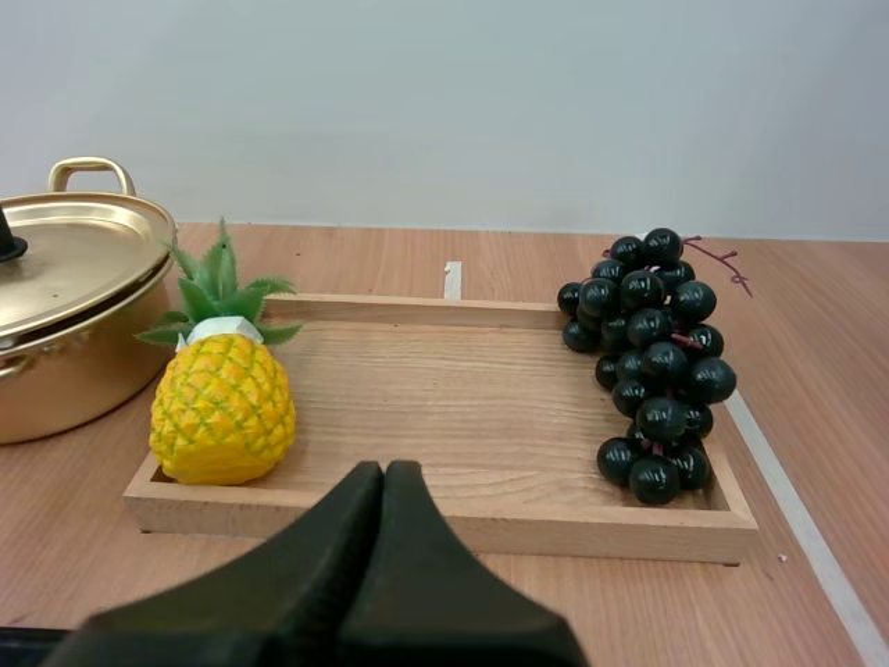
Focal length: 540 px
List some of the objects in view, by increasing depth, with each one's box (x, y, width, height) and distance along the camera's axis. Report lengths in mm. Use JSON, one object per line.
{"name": "yellow toy pineapple", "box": [139, 220, 160, 265], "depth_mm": 212}
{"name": "black grape bunch", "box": [558, 228, 178, 278], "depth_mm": 263}
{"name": "gold metal pot", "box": [0, 157, 175, 286], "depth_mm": 271}
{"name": "wooden tray", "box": [125, 295, 632, 268], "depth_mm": 279}

